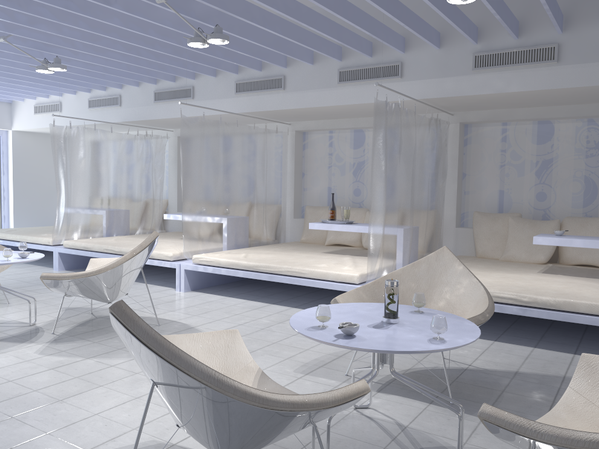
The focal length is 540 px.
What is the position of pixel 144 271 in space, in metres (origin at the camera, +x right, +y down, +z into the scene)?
(-2.02, 0.61, 6.98)

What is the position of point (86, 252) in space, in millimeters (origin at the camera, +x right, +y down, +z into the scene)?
(-2583, 337, 6489)

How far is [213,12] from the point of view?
4.47m

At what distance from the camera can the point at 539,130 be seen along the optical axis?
5734 mm

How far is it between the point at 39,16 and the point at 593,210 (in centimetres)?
545

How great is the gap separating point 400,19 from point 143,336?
11.6ft

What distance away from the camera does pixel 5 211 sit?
363 inches

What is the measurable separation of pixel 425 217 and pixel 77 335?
3.36 meters

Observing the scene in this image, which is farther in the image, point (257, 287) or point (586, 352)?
point (257, 287)

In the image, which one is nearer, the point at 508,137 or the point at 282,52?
the point at 282,52

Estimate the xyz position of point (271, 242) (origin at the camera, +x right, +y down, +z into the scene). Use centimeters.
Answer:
(-36, 23, 699)

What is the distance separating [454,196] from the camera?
6.06 m

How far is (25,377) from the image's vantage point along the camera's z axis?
122 inches

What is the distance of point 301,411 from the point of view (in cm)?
162

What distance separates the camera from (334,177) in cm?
711

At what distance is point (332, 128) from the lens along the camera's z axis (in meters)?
6.87

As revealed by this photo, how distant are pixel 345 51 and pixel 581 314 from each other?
11.3ft

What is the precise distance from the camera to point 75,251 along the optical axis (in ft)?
21.6

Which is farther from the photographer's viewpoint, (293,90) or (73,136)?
(73,136)

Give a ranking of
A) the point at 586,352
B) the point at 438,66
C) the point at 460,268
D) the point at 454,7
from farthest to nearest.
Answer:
the point at 438,66 > the point at 454,7 > the point at 586,352 > the point at 460,268

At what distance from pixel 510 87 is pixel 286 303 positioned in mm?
2844

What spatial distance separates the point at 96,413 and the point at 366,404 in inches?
53.4

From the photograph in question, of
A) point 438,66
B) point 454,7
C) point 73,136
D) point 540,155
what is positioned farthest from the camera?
point 73,136
